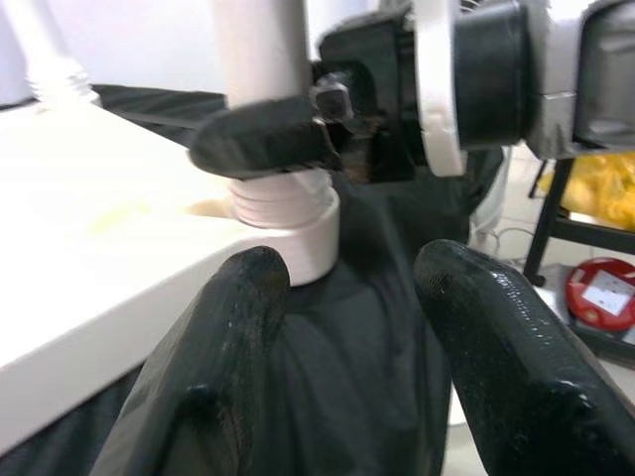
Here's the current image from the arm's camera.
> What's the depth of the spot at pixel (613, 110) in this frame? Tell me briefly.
About 11 cm.
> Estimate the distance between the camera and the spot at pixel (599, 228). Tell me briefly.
Depth: 80 cm.
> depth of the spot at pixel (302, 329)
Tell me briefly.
18 cm from the camera.
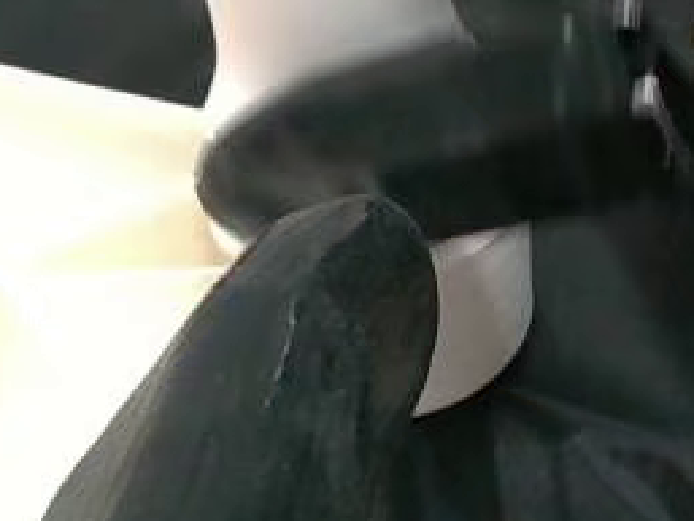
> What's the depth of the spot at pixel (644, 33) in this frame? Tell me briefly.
About 13 cm.
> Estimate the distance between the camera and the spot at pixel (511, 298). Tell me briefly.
Depth: 20 cm.
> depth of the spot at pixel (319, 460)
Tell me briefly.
7 cm from the camera.
